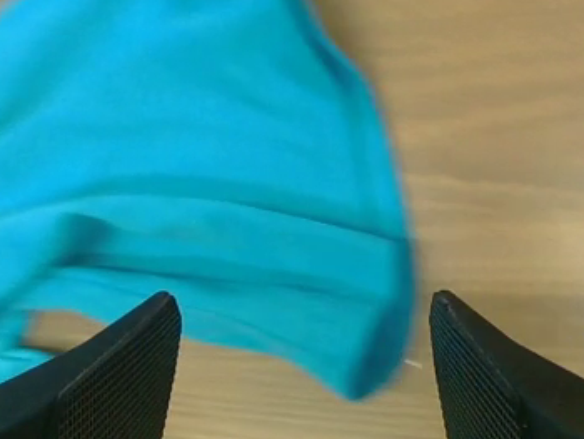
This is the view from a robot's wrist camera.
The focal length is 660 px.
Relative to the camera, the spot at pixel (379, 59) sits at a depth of 301mm.
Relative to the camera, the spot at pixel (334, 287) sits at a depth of 288mm.
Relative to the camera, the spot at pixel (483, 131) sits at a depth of 283mm.
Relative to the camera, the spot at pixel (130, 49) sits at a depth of 337mm.
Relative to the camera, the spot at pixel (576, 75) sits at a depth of 271mm.
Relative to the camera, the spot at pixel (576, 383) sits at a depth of 90mm.
